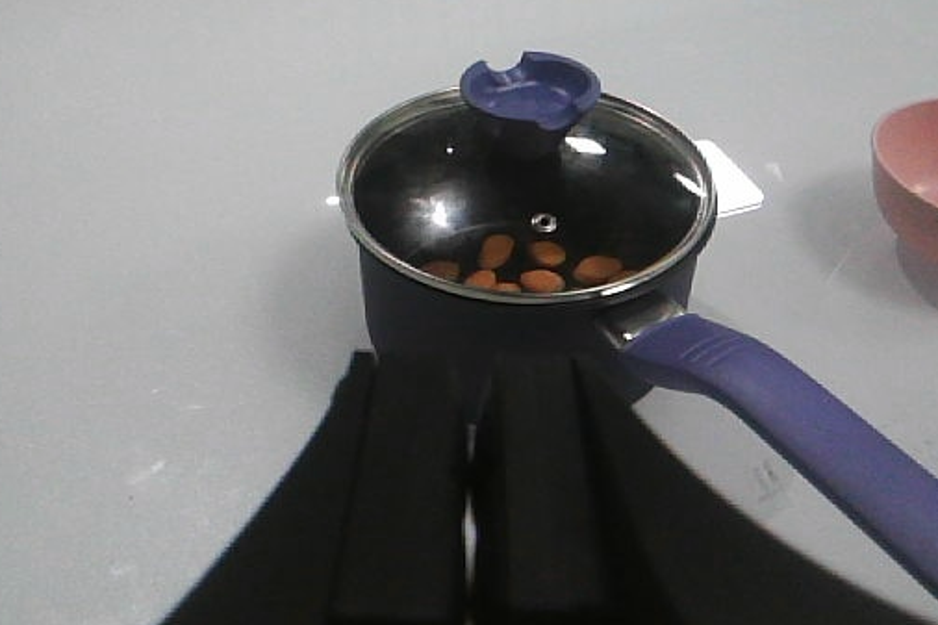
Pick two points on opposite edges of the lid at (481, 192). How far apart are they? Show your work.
True span ≈ 16.5 cm
Edges: (349, 222), (695, 145)
Span in pixels = sqrt((695 - 349)^2 + (222 - 145)^2) = 354 px
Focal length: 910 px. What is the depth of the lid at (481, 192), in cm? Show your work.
Depth = focal length * true span / span in pixels = 910 * 16.5 / 354 = 42.4 cm
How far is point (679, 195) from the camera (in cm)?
40.0
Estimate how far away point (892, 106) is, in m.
0.63
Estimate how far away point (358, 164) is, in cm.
42.6
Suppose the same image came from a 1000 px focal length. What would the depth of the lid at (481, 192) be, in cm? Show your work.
Depth = focal length * true span / span in pixels = 1000 * 16.5 / 354 = 46.6 cm
